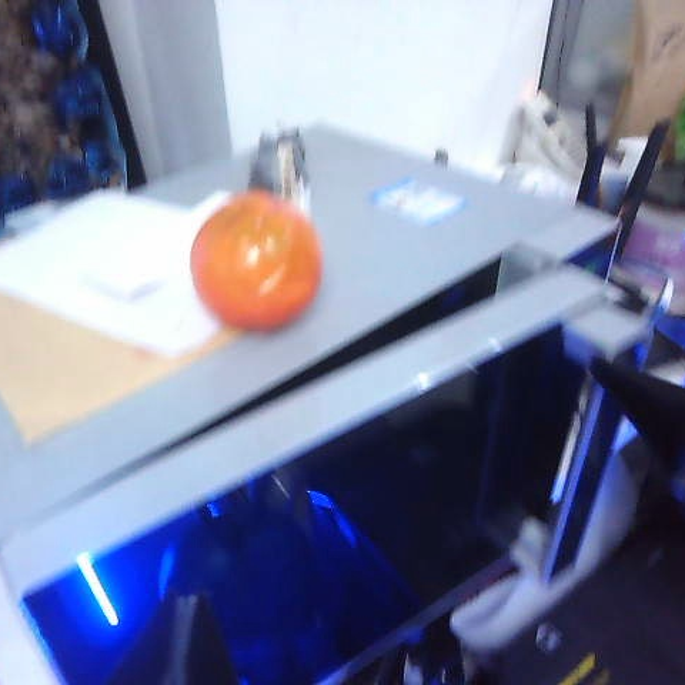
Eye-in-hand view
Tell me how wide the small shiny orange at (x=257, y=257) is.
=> Around 75 millimetres.
